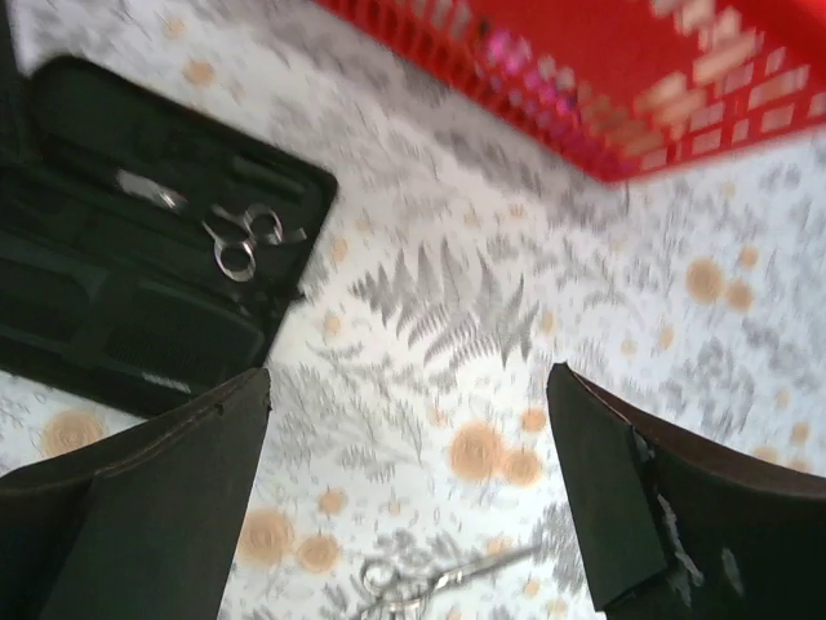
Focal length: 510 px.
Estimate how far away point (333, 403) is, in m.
0.38
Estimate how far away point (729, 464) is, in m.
0.08
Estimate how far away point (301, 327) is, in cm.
38.2
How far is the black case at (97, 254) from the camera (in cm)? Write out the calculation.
Real size ≈ 20.9 cm
Edge pixels: (34, 378), (175, 103)
Size in the image = sqrt((175 - 34)^2 + (378 - 103)^2) = 309 px
Depth = focal length * real size / size in the image = 510 * 20.9 / 309 = 34.5 cm
